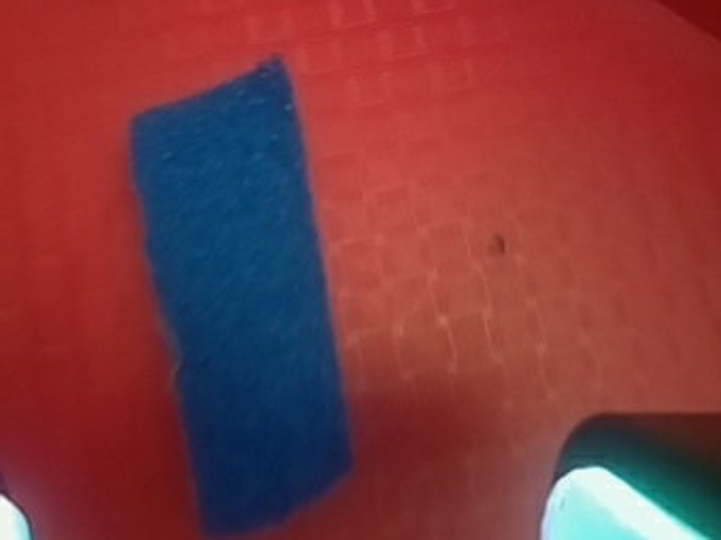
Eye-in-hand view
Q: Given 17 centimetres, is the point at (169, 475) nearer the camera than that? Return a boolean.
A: True
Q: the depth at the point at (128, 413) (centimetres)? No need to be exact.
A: 13 centimetres
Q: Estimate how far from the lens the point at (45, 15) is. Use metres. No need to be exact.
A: 0.14 metres
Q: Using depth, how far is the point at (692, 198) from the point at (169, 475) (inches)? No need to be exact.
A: 5 inches
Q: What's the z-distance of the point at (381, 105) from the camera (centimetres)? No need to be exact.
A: 14 centimetres
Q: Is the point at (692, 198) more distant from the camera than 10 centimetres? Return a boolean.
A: True
